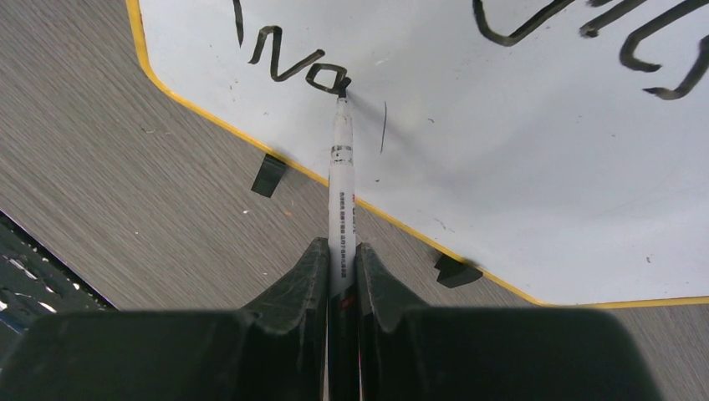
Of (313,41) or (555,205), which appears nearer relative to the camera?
(313,41)

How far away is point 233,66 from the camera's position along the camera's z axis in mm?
161

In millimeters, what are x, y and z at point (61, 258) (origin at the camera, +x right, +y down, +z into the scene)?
(-205, 38, 253)

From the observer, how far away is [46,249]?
0.823 feet

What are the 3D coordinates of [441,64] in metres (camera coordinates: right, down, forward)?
(0.030, -0.046, 0.117)

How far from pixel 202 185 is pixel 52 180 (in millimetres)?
98

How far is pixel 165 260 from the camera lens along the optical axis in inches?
10.16

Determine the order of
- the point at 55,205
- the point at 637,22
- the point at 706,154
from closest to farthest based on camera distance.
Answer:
1. the point at 637,22
2. the point at 706,154
3. the point at 55,205

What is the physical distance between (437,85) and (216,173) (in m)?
0.166

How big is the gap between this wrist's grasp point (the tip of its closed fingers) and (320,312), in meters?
0.058

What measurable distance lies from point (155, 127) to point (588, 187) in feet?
0.778

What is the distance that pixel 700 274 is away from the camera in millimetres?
156

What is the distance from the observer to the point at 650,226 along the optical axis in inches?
5.65

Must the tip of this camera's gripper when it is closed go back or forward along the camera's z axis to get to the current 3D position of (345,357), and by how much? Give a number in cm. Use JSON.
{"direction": "back", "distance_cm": 4.7}

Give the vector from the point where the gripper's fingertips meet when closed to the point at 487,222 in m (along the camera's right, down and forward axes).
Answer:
(0.075, -0.009, 0.040)

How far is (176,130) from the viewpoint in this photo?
22.9cm

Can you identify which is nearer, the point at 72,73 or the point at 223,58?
the point at 223,58

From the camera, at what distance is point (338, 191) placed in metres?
0.133

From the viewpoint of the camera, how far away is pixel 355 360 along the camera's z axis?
103 millimetres

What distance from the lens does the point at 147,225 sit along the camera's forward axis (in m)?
0.249

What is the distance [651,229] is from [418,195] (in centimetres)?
9.9

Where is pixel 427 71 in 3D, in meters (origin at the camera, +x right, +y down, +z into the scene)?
(0.026, -0.045, 0.122)

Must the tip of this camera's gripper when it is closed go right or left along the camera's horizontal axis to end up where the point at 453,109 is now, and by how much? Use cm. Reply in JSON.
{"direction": "right", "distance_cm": 4.1}

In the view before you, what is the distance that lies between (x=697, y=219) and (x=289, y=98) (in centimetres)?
16.7

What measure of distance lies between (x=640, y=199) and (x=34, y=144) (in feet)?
1.066

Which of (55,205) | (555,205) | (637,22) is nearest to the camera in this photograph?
(637,22)

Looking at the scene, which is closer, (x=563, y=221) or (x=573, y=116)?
(x=573, y=116)
